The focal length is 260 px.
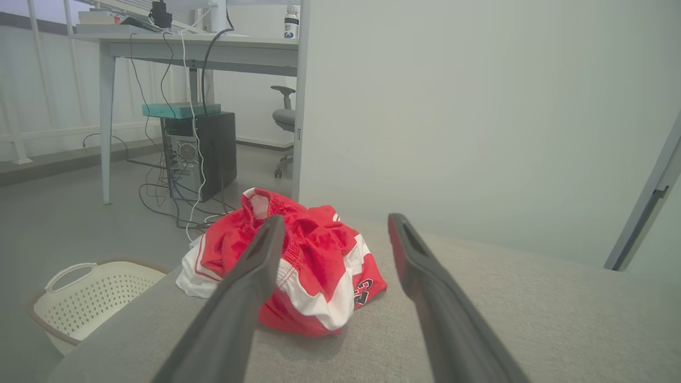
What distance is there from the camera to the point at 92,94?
1.745 m

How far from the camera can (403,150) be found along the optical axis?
74.6cm

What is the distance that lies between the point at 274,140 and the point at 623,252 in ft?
9.345

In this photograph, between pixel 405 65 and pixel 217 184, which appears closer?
pixel 405 65

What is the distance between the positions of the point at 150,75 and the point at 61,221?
4.041 feet

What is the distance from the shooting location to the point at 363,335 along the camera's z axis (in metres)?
0.268

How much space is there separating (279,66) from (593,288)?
89.5 centimetres

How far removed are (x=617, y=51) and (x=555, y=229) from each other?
17.70 inches

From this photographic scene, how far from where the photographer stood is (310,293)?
22.1 cm

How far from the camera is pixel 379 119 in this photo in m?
0.735

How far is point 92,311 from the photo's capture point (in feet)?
2.164

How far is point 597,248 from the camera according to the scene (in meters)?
0.697

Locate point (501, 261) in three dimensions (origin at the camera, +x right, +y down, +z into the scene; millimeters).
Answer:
(270, 96, 432)

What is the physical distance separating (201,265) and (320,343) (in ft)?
0.501

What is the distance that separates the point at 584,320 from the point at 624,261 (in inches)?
24.69

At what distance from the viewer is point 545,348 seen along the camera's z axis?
267 mm

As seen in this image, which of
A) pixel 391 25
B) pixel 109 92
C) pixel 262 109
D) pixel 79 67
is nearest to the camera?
pixel 391 25

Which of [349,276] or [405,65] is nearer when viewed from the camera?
[349,276]

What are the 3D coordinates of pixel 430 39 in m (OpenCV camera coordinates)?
(0.225, -0.411, 0.641)

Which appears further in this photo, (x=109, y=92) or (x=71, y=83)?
(x=71, y=83)

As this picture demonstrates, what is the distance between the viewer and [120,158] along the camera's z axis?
6.403ft

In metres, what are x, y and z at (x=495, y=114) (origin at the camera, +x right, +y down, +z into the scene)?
(0.398, -0.230, 0.661)

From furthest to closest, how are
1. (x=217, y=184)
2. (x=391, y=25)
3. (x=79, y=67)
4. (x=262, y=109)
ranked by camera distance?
(x=262, y=109)
(x=79, y=67)
(x=217, y=184)
(x=391, y=25)
